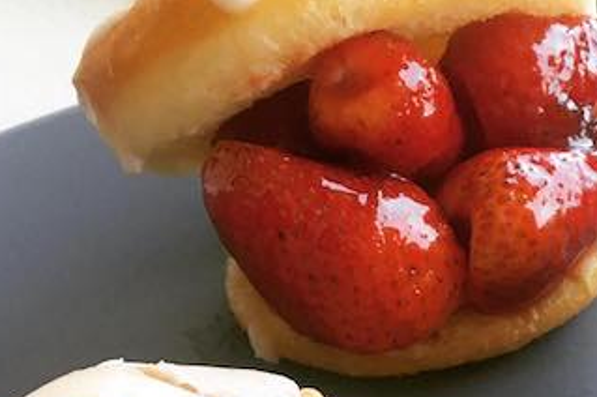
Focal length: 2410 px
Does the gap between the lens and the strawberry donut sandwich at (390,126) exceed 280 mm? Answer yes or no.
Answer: yes
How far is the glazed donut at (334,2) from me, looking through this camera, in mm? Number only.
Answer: 345
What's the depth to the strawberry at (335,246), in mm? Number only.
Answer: 350
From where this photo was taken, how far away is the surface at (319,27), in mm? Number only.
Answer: 347
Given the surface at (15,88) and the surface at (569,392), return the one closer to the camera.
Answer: surface at (569,392)
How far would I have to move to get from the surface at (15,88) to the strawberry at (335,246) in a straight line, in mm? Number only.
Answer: 143
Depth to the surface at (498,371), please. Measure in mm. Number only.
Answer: 373
